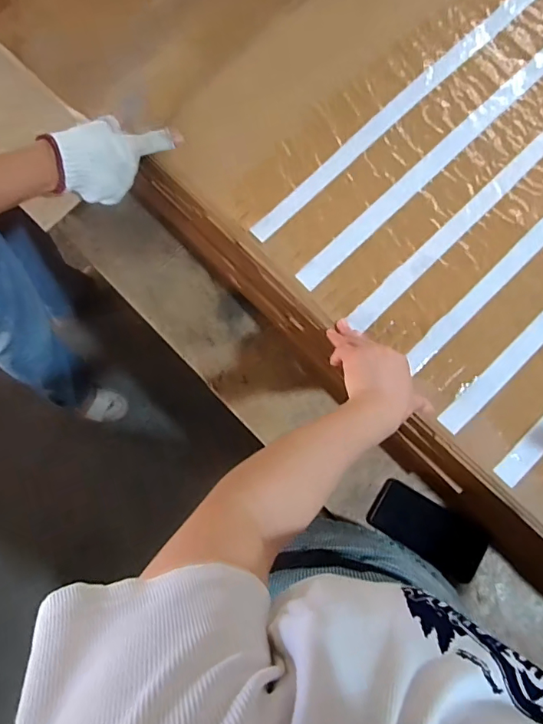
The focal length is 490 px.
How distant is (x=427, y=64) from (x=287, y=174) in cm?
24.9

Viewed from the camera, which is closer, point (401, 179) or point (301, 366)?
point (401, 179)

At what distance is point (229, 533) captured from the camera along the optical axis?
12.81 inches

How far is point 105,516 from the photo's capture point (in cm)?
129.5

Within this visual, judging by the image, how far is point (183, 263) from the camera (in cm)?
77.8

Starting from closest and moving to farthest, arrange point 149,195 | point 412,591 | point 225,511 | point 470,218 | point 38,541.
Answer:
1. point 412,591
2. point 225,511
3. point 470,218
4. point 149,195
5. point 38,541

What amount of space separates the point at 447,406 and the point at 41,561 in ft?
3.76

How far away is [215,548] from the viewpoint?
1.024 ft

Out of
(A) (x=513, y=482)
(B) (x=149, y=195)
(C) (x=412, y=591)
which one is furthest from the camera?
(B) (x=149, y=195)

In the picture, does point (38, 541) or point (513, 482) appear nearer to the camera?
point (513, 482)

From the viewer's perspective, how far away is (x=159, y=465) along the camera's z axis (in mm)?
1314

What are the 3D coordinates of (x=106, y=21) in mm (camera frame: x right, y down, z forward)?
(-222, -458, 653)

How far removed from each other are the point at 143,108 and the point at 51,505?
3.387 feet

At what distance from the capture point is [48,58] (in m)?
0.66

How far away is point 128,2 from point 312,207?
1.224 feet

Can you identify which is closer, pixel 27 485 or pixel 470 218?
pixel 470 218

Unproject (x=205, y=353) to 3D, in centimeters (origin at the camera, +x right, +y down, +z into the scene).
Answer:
(-10.2, -1.4, 75.0)

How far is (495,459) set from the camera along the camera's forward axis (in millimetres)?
562

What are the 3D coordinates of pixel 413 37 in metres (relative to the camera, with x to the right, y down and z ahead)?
(0.193, -0.440, 0.660)

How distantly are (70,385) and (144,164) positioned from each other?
70.3cm

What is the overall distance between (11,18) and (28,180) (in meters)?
0.32

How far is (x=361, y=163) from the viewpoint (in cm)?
63.8

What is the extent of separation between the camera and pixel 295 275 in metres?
0.61
